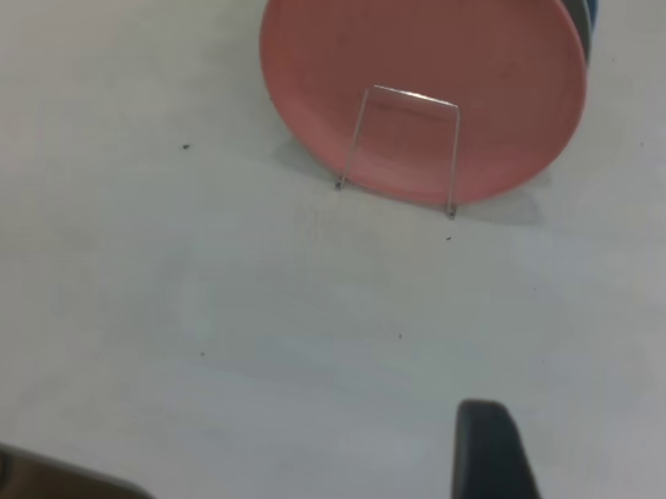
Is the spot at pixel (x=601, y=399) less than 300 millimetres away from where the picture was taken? nope
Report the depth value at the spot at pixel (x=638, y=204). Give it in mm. 549
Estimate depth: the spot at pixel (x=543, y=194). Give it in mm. 550
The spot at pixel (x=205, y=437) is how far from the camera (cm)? 43.9
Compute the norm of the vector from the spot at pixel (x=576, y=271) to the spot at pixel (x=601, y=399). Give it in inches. 3.7
